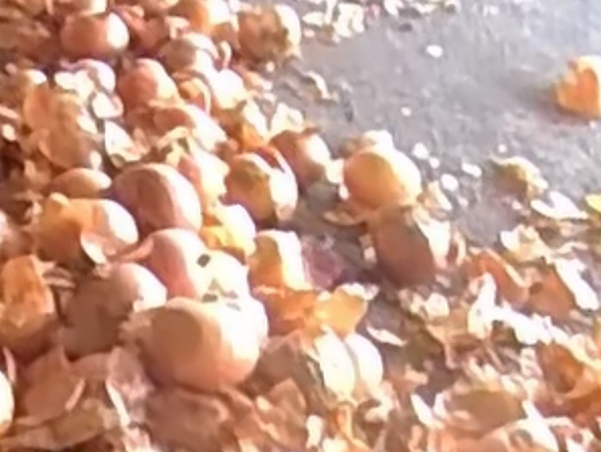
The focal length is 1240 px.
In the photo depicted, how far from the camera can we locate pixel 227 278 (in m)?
1.047

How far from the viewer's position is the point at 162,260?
101.1 cm

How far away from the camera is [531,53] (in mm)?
1548

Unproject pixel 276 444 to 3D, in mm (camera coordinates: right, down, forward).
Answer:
(-19, 158, 922)

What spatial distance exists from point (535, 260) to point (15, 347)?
52.5 cm

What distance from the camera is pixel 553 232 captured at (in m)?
1.257

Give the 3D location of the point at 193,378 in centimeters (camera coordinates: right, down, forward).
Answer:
(-8.1, 11.3, 93.2)

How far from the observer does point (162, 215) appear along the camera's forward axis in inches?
41.05

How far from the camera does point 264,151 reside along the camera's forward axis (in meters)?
1.218

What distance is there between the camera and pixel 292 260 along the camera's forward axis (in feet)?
3.554

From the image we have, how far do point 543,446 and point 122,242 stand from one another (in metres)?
0.353

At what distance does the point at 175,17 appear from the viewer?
4.484 ft

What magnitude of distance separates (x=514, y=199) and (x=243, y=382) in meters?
0.449

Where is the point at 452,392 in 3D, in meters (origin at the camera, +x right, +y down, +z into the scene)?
(0.125, 0.138, 1.074)

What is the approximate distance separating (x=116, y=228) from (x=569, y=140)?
59.8 centimetres

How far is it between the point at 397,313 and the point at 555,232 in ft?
0.660

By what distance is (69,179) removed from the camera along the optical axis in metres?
1.072
